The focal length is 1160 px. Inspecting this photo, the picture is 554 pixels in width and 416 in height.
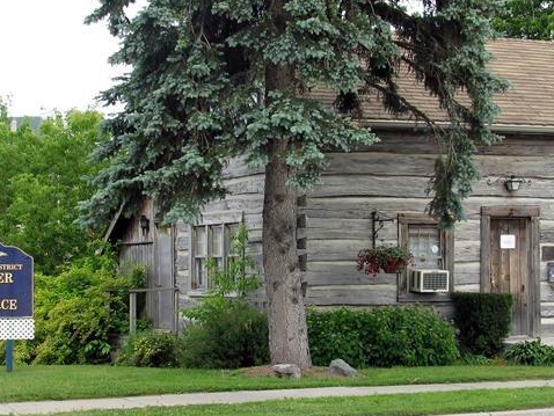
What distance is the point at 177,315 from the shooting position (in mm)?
24041

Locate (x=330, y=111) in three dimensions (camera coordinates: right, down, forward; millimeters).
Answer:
(773, -1380, 16620)

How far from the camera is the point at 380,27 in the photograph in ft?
54.9

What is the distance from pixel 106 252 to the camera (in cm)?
2959

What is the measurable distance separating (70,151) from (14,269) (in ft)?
56.1

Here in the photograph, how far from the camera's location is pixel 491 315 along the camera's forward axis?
67.4 ft

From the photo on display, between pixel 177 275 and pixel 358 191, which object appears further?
pixel 177 275

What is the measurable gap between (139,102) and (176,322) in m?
7.95

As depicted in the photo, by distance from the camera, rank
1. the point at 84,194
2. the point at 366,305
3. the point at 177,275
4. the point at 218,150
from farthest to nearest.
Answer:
the point at 84,194 → the point at 177,275 → the point at 366,305 → the point at 218,150

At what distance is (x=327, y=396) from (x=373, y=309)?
5.32 metres

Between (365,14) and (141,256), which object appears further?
(141,256)

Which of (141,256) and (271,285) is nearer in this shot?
(271,285)

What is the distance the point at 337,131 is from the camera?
1627cm

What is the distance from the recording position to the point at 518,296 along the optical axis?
22015mm

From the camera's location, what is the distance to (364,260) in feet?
65.7

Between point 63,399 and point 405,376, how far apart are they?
522 cm

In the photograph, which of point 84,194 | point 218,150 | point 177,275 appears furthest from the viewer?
point 84,194

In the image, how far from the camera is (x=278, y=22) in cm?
1727

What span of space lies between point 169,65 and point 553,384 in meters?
7.40

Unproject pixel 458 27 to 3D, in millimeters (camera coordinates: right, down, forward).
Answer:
(2705, -2697, 17240)

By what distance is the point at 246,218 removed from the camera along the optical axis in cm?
2155

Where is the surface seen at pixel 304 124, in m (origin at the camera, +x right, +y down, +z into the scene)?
(0.37, -1.13, 15.75)

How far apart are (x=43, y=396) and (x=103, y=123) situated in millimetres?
5047
